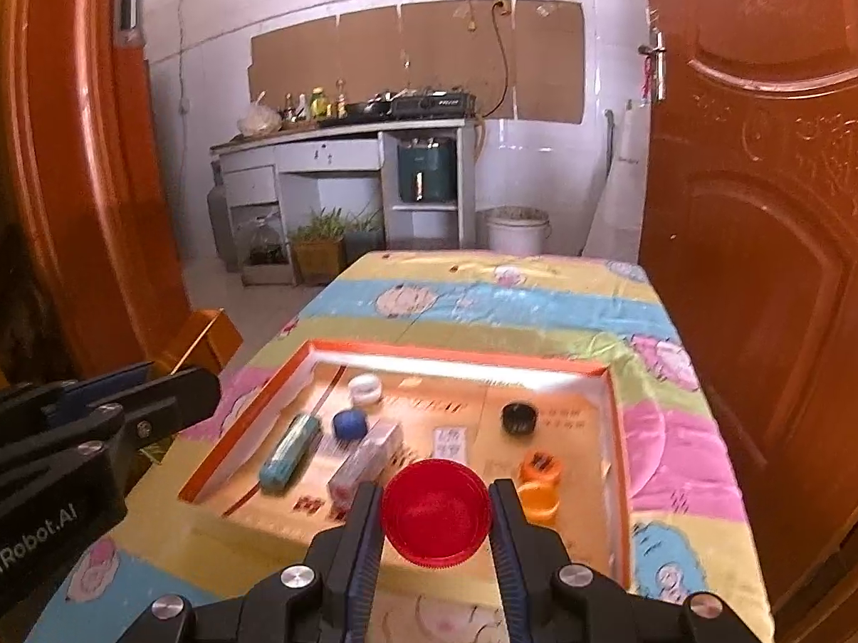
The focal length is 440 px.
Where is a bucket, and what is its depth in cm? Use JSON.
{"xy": [518, 228], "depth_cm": 174.5}
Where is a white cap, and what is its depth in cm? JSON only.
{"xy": [365, 389], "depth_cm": 39.6}
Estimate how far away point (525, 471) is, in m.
0.30
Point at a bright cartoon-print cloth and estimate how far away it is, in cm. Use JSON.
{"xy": [500, 296], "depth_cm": 58.0}
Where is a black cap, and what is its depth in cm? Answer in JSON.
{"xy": [518, 419], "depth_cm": 35.2}
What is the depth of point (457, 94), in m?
1.42
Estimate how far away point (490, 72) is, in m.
1.72
